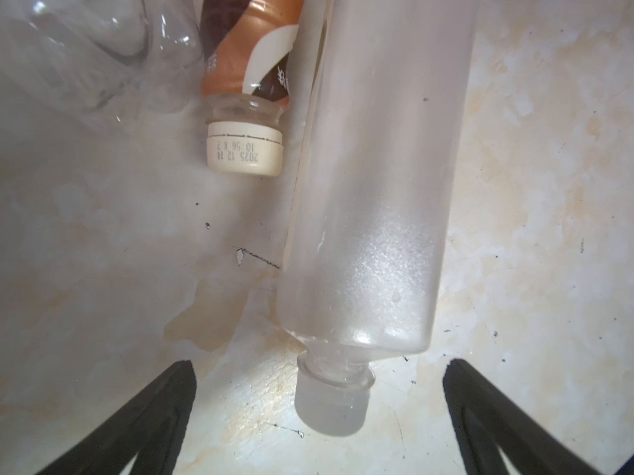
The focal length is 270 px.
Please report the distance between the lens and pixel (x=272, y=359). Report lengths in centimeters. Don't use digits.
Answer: fourteen centimetres
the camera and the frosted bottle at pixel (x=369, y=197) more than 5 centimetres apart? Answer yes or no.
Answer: yes
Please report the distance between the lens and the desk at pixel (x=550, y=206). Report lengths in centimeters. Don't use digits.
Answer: seventeen centimetres
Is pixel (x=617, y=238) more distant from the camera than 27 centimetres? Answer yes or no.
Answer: no
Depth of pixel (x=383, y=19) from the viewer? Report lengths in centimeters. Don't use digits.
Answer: nine centimetres
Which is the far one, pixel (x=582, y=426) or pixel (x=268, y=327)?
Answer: pixel (x=582, y=426)
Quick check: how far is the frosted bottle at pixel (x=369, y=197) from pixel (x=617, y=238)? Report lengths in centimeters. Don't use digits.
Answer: twenty centimetres
